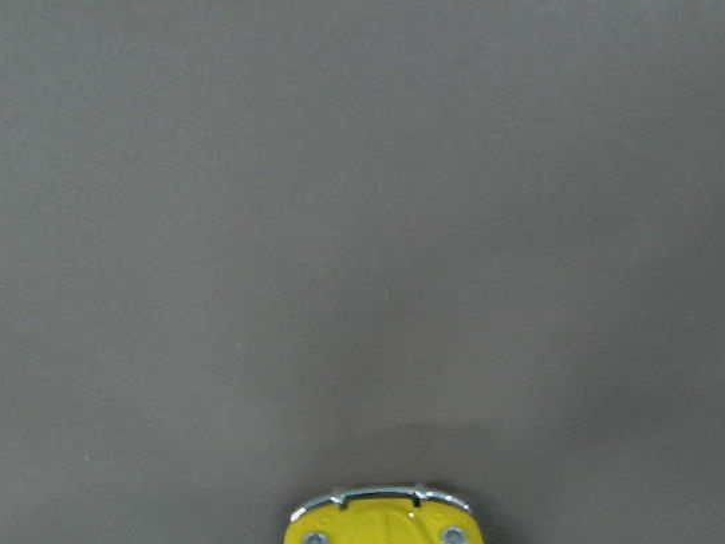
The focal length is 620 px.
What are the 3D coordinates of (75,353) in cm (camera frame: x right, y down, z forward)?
(-7.0, 2.0, 14.9)

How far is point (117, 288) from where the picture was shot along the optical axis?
0.148 m

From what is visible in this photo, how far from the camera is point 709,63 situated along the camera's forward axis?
0.506 feet

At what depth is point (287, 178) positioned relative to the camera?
5.86 inches

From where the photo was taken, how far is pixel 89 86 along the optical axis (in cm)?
14.3

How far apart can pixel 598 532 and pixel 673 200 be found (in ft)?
0.289

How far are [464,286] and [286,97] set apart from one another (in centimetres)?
6.3

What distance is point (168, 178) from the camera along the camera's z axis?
146mm

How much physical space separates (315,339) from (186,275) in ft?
0.115

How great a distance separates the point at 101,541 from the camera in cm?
15.5

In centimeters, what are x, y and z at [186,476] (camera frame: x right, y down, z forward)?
(-4.4, 5.1, 15.5)

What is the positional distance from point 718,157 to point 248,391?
13.0 cm

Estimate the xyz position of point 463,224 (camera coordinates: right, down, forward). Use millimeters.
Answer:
(25, -12, 154)

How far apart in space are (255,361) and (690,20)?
13.5 cm

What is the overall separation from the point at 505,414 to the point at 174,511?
8.7 centimetres

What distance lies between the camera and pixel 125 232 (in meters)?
0.147

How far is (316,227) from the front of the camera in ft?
0.494

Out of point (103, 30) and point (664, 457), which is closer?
point (103, 30)

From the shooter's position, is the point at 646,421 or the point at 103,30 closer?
the point at 103,30

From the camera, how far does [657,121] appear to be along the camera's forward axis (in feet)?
0.508
